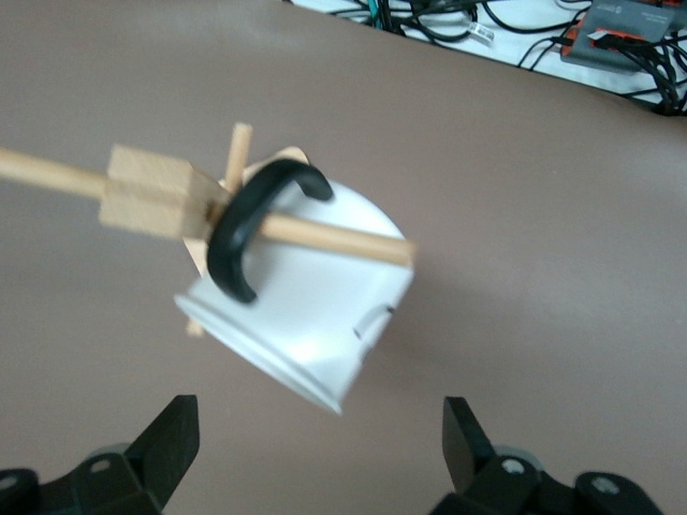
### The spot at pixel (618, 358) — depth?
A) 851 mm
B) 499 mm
B)

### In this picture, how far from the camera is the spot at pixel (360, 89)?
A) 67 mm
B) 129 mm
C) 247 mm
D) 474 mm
D)

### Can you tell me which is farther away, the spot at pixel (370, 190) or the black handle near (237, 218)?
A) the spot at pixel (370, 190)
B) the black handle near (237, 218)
A)

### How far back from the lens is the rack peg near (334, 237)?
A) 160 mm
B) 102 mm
A)

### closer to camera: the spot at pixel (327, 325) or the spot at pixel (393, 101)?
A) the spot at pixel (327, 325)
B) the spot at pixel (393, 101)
A)

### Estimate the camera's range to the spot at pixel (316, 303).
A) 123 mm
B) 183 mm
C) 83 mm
B)

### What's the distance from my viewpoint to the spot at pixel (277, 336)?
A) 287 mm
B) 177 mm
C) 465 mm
B)

